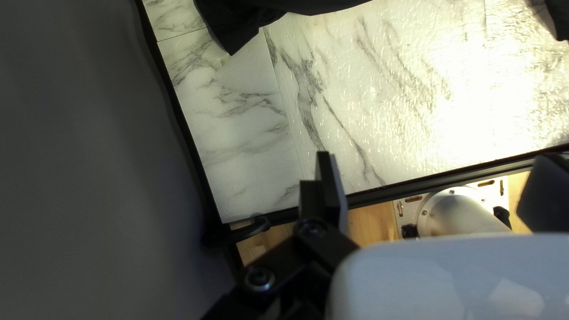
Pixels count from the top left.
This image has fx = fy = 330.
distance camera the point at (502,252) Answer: ~78 millimeters.
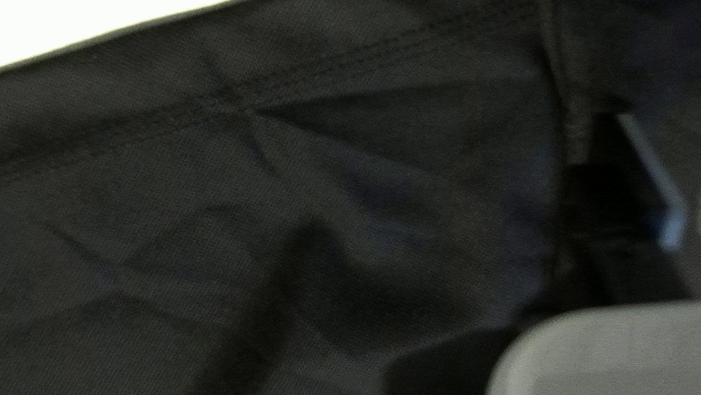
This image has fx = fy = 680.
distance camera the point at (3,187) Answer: ~172 millimeters.
